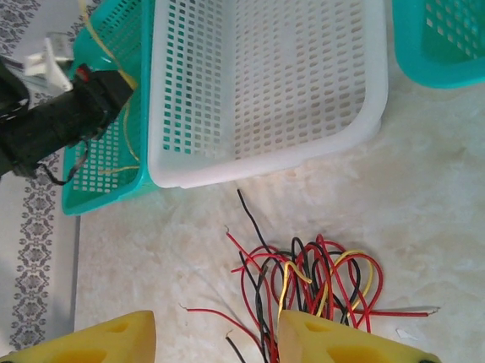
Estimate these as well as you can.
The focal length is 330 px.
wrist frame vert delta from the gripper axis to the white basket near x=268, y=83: 0.026 m up
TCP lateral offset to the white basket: 0.066 m to the right
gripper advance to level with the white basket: 0.355 m
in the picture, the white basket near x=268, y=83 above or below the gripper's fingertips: above
